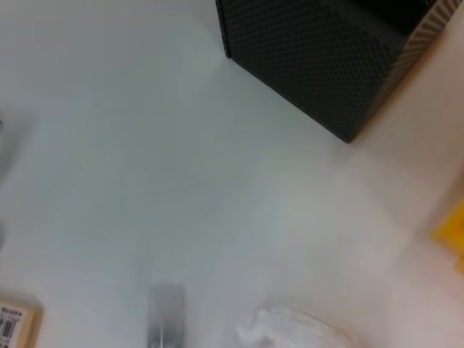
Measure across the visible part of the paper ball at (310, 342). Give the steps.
True size: about 4.3 cm
Edge pixels: (241, 342), (351, 342)
Size in pixels = 351 - 241 = 110 px
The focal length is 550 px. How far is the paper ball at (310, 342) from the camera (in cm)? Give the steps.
Distance = focal length * true size / size in pixels = 550 * 4.3 / 110 = 21.5 cm
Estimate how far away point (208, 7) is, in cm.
26.7
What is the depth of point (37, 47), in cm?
27.5
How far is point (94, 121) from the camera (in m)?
0.261
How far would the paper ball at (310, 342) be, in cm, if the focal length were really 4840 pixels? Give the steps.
Distance = focal length * true size / size in pixels = 4840 * 4.3 / 110 = 189.2 cm
